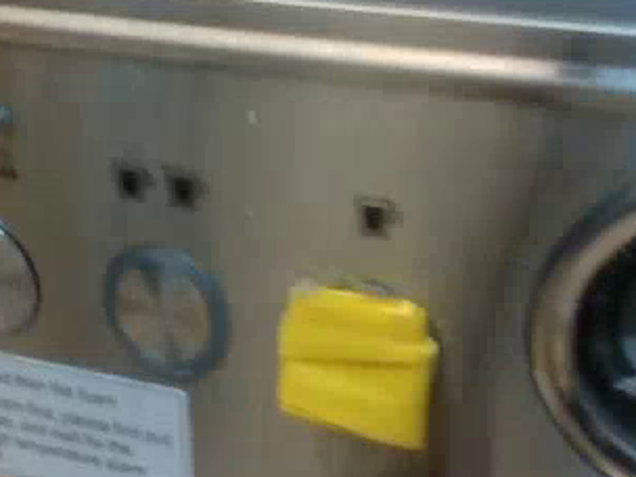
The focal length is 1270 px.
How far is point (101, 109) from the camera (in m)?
0.172
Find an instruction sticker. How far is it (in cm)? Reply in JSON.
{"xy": [72, 429], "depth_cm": 20.2}
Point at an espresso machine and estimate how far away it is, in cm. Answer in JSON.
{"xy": [383, 166], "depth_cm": 16.0}
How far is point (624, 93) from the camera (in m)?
0.144
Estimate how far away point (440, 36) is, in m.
0.150
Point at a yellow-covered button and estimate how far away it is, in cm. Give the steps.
Pixel: (358, 354)
Opposite edges: (280, 355), (431, 377)
Apparent size = sqrt((431 - 280)^2 + (377 - 355)^2) = 153 px
Real size: about 2.1 cm
Depth = focal length * real size / apparent size = 1270 * 2.1 / 153 = 17.4 cm
